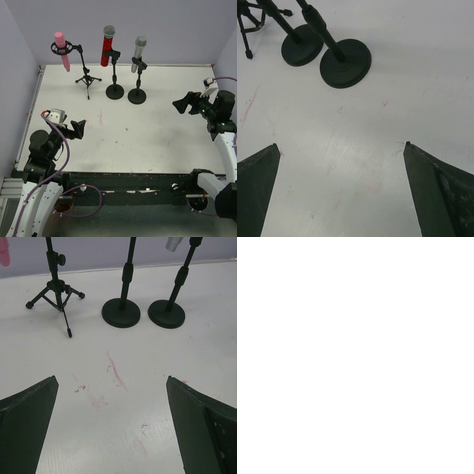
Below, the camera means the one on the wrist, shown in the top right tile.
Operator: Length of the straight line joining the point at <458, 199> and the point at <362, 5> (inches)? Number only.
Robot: 20.0
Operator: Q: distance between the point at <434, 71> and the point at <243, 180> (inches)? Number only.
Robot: 14.0
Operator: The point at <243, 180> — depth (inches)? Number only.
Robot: 3.8
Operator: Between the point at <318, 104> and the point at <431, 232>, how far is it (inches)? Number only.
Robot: 14.5
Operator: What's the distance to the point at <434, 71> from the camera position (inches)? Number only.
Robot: 15.0
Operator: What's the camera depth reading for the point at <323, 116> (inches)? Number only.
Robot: 16.9
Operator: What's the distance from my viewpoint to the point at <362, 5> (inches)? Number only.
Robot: 19.5
